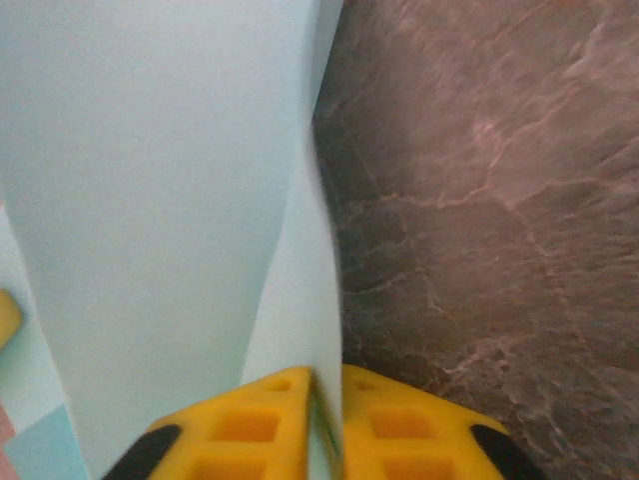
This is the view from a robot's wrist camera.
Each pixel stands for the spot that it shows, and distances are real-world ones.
pixel [294, 459]–pixel [302, 295] distance: 0.044m.
deeper of pixel [294, 459] and pixel [302, 295]: Pixel [302, 295].
pixel [389, 159] distance to camera: 0.086m.
which nearer pixel [388, 300] or pixel [595, 342]: Pixel [595, 342].
pixel [508, 132] depth (from camera): 0.072m.
straight-line distance pixel [389, 159] to pixel [561, 305]: 0.044m.
distance camera to pixel [561, 305]: 0.070m.
